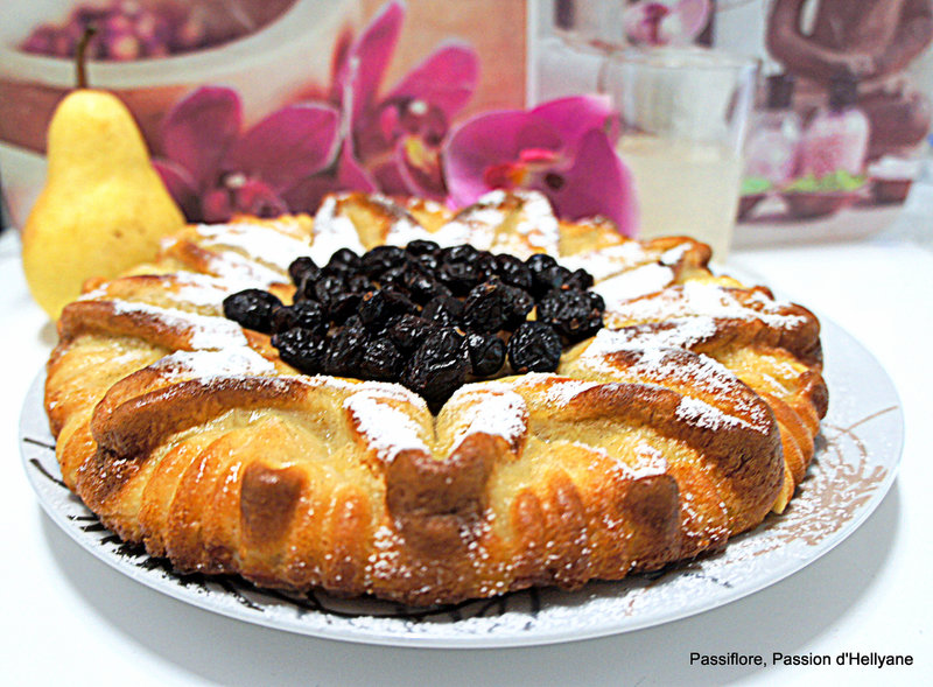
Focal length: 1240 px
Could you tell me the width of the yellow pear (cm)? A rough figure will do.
6 centimetres.
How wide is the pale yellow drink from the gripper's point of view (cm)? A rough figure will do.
7 centimetres.
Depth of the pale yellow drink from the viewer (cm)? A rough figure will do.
60 centimetres.
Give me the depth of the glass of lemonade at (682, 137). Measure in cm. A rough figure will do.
60 centimetres.
